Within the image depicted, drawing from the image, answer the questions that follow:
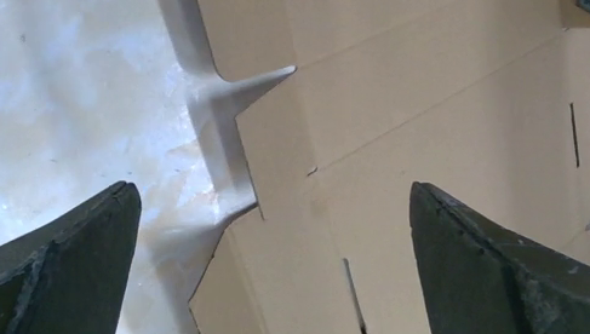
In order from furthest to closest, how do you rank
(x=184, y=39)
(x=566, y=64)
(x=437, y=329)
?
(x=566, y=64) → (x=184, y=39) → (x=437, y=329)

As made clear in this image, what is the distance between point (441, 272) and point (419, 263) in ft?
0.06

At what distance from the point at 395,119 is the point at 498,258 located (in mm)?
235

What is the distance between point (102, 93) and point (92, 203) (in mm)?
110

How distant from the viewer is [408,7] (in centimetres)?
31.1

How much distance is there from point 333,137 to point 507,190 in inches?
7.09

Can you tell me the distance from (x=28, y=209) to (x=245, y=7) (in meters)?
0.13

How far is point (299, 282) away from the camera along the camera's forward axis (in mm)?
307

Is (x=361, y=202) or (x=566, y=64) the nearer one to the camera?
(x=361, y=202)

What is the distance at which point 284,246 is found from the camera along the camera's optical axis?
29.5 cm

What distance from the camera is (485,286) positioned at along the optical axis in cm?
10.1

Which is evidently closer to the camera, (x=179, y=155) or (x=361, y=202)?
(x=179, y=155)

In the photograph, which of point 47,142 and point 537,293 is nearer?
point 537,293

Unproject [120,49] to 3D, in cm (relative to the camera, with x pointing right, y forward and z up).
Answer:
(-7.5, 21.9, 5.1)

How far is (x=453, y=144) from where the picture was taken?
0.36m

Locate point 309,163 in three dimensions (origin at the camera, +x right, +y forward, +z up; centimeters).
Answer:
(0.8, 29.2, 0.2)

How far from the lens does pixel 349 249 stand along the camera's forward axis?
324 mm

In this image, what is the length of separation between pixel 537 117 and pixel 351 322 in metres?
0.22

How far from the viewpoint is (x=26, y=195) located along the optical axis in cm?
21.0

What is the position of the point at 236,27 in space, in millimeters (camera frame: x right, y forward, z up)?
(-28, 247, 67)

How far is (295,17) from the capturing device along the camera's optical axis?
26.6 centimetres

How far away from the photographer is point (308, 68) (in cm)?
27.8

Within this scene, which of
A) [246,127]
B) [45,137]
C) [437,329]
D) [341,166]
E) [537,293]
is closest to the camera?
[537,293]
